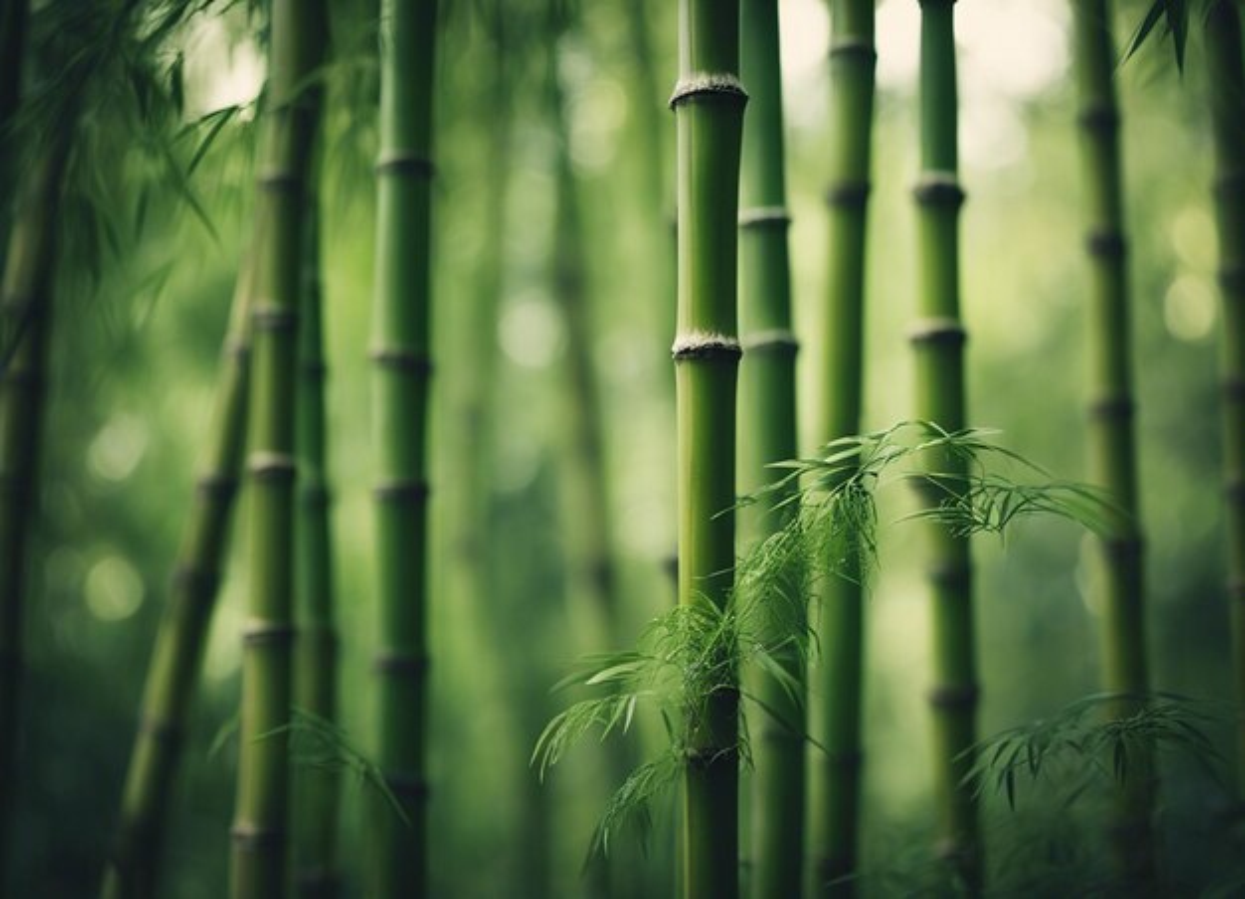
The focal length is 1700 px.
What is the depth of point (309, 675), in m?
3.285
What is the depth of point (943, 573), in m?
2.805
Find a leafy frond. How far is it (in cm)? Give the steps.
Location: (1092, 742)
Endpoints: (965, 776), (1214, 717)
Size in the image = sqrt((1214 - 965)^2 + (776 - 717)^2) = 256 px
Actual size ≈ 36.2 cm
Depth = focal length * actual size / size in the image = 1700 * 36.2 / 256 = 240.4 cm
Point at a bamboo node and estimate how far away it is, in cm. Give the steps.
Location: (709, 88)
Endpoints: (671, 94), (742, 86)
Size in the image = sqrt((742 - 671)^2 + (94 - 86)^2) = 71 px
Actual size ≈ 9.5 cm
Depth = focal length * actual size / size in the image = 1700 * 9.5 / 71 = 227.5 cm
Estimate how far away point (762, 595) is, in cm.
223.2
